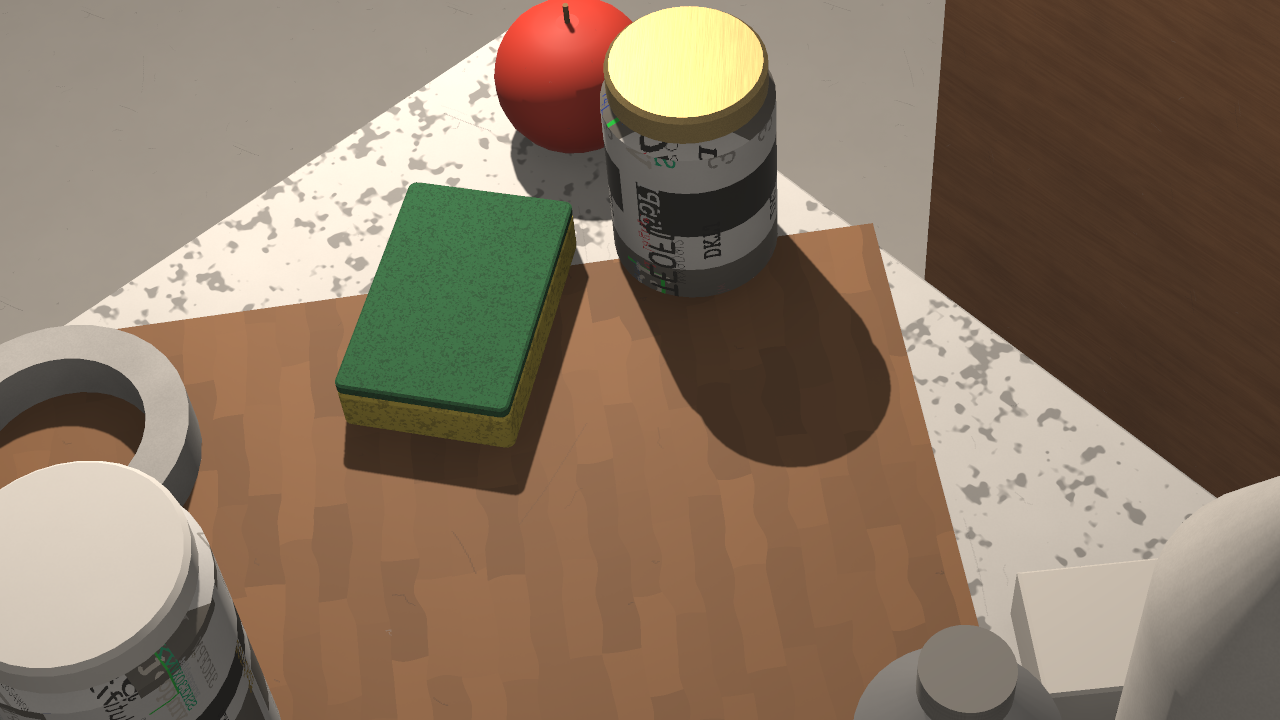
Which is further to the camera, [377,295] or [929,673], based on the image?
[377,295]

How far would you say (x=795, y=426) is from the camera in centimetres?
87.9

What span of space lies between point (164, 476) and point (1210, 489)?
0.818 m

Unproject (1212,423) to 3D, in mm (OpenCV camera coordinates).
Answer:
(373, 41, 1385)

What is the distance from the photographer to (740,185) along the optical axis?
2.845 ft

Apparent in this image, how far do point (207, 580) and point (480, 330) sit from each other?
215mm

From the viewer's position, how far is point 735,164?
855 millimetres

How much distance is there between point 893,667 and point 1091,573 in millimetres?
137

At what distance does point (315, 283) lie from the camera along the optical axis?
941 millimetres

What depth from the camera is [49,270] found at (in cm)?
192.2

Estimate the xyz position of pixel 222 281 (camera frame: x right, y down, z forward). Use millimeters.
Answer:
(-186, -35, 945)

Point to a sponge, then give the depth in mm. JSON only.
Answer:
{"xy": [458, 314], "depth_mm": 889}

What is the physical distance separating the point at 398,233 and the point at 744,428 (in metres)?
0.174

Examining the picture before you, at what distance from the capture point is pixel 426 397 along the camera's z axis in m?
0.864

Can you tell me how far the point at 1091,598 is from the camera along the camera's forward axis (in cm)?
78.5

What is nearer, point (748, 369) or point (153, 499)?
point (153, 499)

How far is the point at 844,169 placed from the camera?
6.359 feet

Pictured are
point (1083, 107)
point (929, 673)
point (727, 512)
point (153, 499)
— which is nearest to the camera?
point (929, 673)
